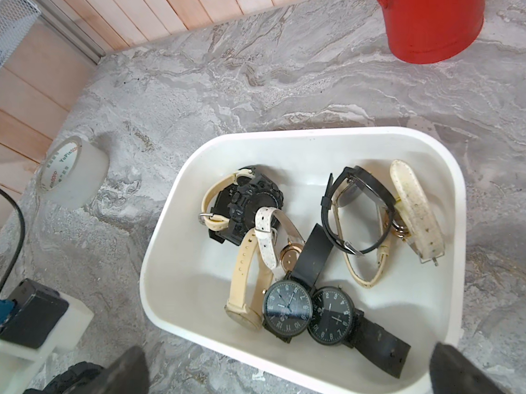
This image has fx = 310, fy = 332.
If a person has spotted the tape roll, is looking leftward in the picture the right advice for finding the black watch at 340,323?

no

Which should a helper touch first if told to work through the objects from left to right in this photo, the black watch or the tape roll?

the tape roll

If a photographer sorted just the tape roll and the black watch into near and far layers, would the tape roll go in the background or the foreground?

the background

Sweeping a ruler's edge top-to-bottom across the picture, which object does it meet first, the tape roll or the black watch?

the tape roll

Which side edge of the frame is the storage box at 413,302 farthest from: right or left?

left

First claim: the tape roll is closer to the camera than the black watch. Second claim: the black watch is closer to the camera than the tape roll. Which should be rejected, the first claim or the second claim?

the first claim

